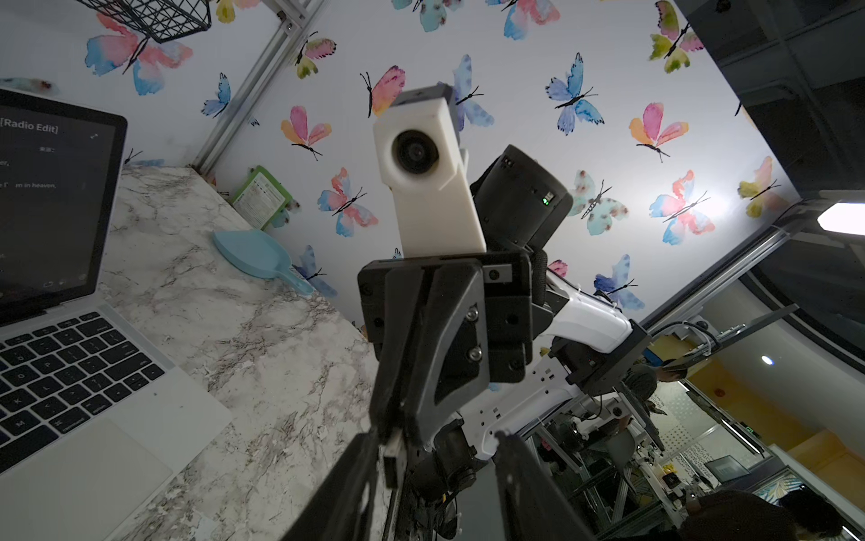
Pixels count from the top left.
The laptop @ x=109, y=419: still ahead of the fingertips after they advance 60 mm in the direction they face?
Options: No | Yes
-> Yes
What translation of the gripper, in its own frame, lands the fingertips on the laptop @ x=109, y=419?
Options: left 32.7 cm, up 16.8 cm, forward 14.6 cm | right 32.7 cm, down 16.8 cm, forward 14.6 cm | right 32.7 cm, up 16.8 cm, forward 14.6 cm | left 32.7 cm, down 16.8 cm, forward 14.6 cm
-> left 32.7 cm, down 16.8 cm, forward 14.6 cm
